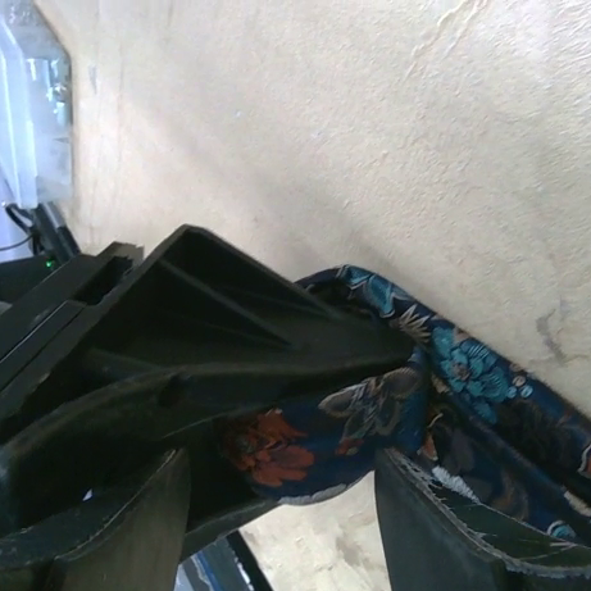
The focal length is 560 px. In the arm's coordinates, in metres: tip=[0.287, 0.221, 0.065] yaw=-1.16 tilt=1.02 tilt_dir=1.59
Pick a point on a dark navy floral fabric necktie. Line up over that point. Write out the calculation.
Dark navy floral fabric necktie: at (509, 451)
Spot straight below the gripper: (432, 387)
Error right in the picture ≈ 0.033 m
Error up in the picture ≈ -0.002 m
Picture right, in the arm's axes = (cos(yaw), sin(yaw)) = (cos(-1.16), sin(-1.16)) = (0.399, -0.917)
Picture up, in the arm's axes = (-sin(yaw), cos(yaw)) = (0.917, 0.399)
Move = error right * picture right + error up * picture up = 0.033 * (0.399, -0.917) + (-0.002) * (0.917, 0.399) = (0.011, -0.031) m
Target = tip + move = (0.287, 0.221) + (0.011, -0.031) = (0.298, 0.190) m
Length of the move = sqrt(0.011^2 + (-0.031)^2) = 0.033 m
Lined up already (within 0.02 m)? 0.033 >= 0.02, so no
